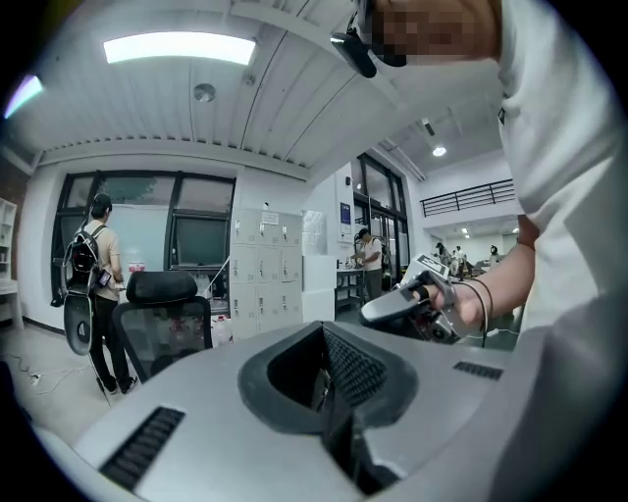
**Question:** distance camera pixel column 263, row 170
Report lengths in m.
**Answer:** The camera is 2.217 meters from pixel column 263, row 170.

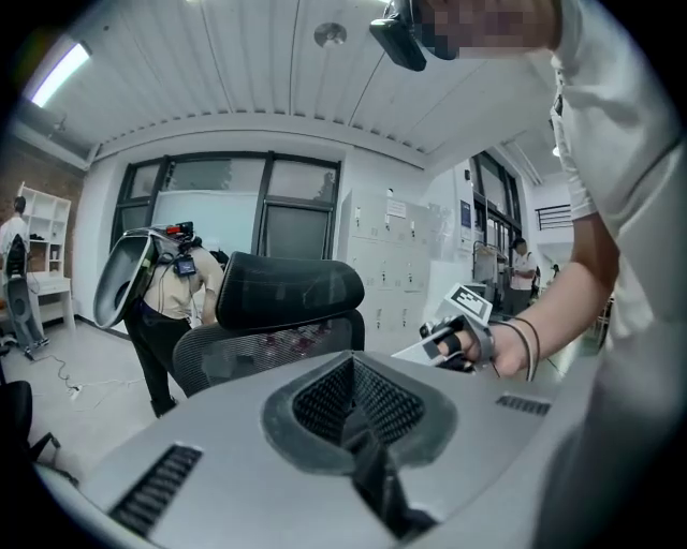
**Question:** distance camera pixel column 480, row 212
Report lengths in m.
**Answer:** The camera is 2.981 meters from pixel column 480, row 212.

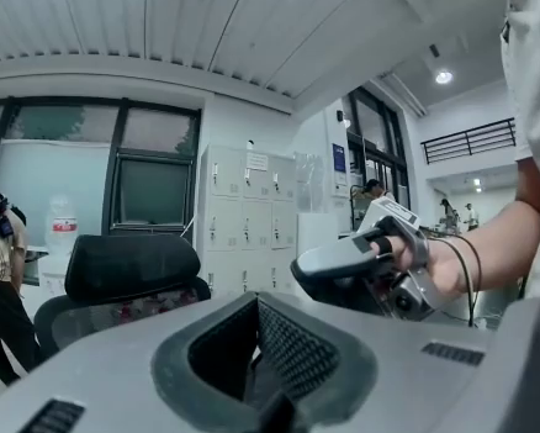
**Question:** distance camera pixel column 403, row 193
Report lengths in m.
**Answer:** The camera is 4.969 meters from pixel column 403, row 193.

